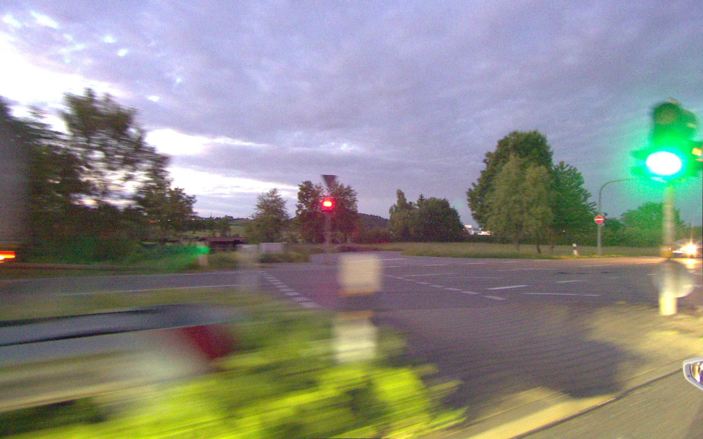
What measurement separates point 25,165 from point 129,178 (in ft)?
21.6

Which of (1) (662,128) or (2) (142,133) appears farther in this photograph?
(2) (142,133)

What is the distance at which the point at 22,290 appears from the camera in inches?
331

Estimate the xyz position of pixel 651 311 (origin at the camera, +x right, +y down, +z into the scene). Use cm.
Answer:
(505, 146, 612)

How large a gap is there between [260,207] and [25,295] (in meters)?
63.9

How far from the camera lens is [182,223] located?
201ft

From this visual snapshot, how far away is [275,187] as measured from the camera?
73.6 m

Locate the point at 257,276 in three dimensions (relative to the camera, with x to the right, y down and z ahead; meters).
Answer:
(-3.23, 1.75, 12.09)

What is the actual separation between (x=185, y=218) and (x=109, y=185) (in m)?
49.1

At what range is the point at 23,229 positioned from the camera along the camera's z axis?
8.39m

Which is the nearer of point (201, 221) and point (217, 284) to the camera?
point (217, 284)

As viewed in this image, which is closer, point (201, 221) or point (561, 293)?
point (561, 293)

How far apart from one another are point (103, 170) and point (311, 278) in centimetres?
1218

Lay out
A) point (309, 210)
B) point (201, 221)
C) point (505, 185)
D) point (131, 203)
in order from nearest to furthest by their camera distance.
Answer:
point (131, 203), point (505, 185), point (201, 221), point (309, 210)

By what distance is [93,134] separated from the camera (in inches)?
532

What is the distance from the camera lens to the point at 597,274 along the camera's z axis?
13.2 m

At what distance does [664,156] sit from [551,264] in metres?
14.2

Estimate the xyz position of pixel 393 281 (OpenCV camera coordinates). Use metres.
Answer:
(1.17, 1.71, 10.69)

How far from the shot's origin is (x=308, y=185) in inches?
3127

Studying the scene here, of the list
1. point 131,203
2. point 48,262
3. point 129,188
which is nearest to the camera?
point 48,262

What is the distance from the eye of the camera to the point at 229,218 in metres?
67.9

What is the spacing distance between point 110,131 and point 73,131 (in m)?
1.52

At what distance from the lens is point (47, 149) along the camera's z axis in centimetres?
988
